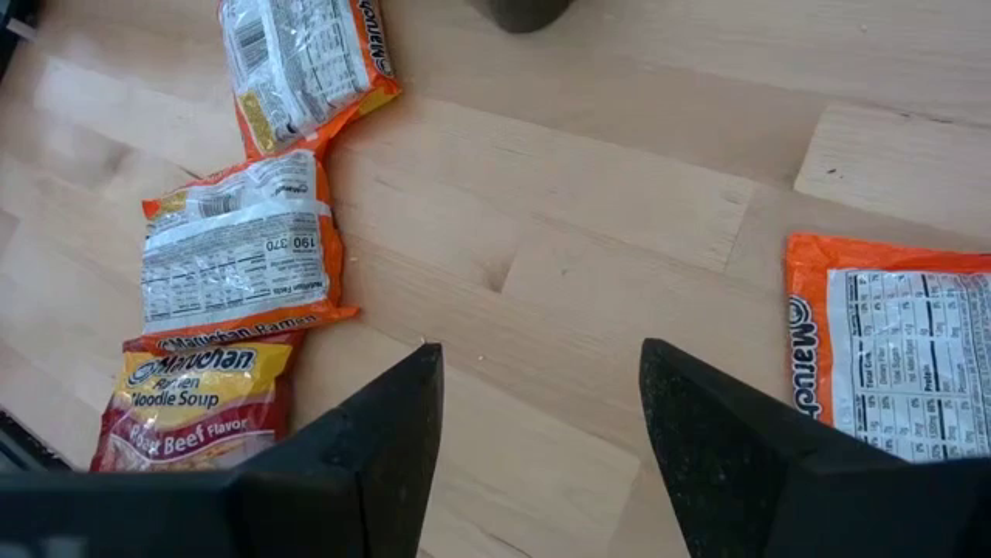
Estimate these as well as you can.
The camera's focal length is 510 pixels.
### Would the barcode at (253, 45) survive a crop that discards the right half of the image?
Yes.

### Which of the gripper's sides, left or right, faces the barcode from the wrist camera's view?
Left.

